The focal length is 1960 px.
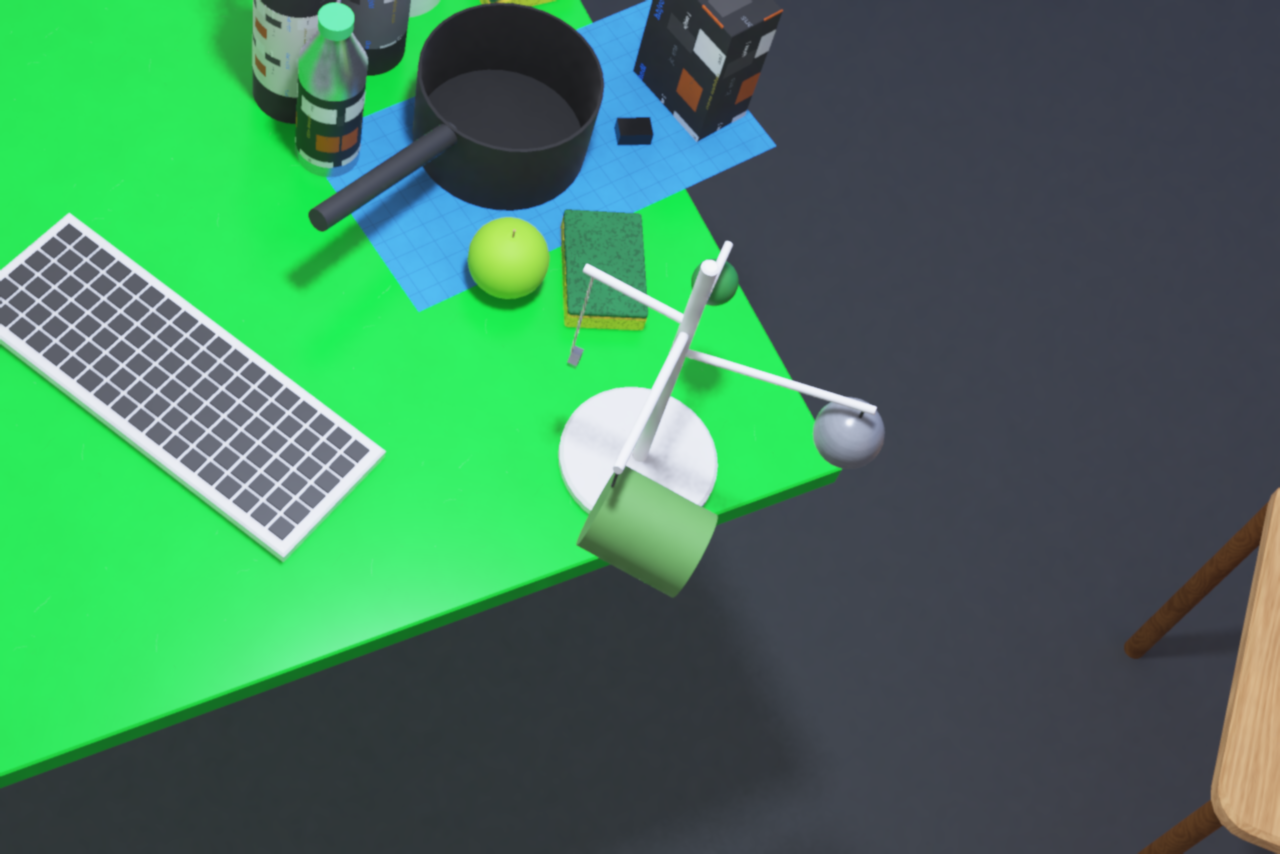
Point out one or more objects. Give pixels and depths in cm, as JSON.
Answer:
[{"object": "ball", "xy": [848, 436], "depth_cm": 152.1}, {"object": "mug", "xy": [647, 531], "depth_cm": 143.3}]

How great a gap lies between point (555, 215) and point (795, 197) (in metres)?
1.062

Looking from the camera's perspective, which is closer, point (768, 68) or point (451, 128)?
point (451, 128)

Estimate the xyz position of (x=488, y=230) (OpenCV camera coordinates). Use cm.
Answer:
(-13.4, -17.3, 172.7)

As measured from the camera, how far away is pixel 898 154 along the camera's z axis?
9.524 feet

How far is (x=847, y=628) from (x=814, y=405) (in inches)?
12.90

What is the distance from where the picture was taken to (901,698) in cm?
247.8

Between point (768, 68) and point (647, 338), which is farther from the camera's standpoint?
point (768, 68)

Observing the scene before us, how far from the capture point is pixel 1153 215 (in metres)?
2.933

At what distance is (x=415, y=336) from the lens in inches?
68.26

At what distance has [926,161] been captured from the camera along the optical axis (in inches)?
114.41

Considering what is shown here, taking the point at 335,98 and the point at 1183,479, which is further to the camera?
the point at 1183,479

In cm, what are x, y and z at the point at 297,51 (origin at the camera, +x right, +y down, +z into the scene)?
(-30.3, -33.2, 173.0)

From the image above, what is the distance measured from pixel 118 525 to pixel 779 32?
1664 mm

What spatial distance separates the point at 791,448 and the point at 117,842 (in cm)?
97.8

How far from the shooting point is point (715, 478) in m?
1.705

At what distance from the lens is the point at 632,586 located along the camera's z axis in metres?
2.487

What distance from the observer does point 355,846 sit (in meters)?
2.265
